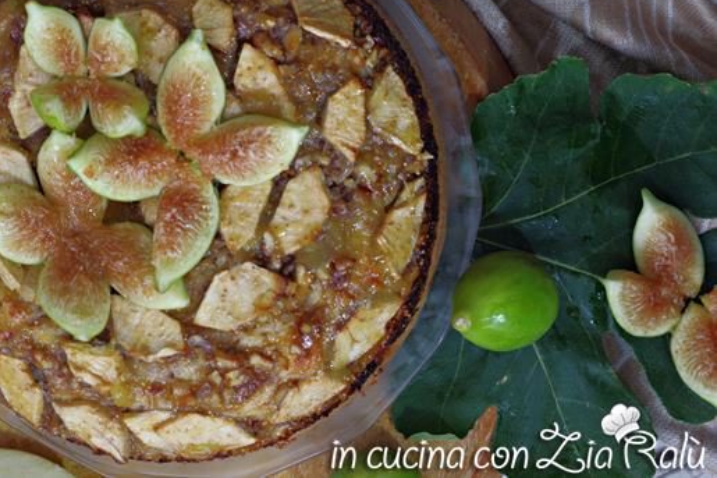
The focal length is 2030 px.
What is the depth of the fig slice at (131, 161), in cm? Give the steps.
Edge pixels: (67, 162), (182, 161)
Real size ≈ 4.8 cm
Apparent size = √((182 - 67)² + (162 - 161)²) = 115 px
Distance = focal length × real size / apparent size = 2030 × 4.8 / 115 = 84.7 cm
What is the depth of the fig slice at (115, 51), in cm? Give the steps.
Edge pixels: (112, 18), (112, 77)
Real size ≈ 2.6 cm
Apparent size = 77 - 18 = 59 px
Distance = focal length × real size / apparent size = 2030 × 2.6 / 59 = 89.5 cm
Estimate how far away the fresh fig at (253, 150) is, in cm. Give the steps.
Edge pixels: (183, 149), (300, 148)
Real size ≈ 5.0 cm
Apparent size = √((300 - 183)² + (149 - 148)²) = 117 px
Distance = focal length × real size / apparent size = 2030 × 5.0 / 117 = 86.8 cm
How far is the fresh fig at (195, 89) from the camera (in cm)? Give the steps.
Edge pixels: (193, 29), (192, 140)
Real size ≈ 4.7 cm
Apparent size = √((193 - 192)² + (140 - 29)²) = 111 px
Distance = focal length × real size / apparent size = 2030 × 4.7 / 111 = 86.0 cm
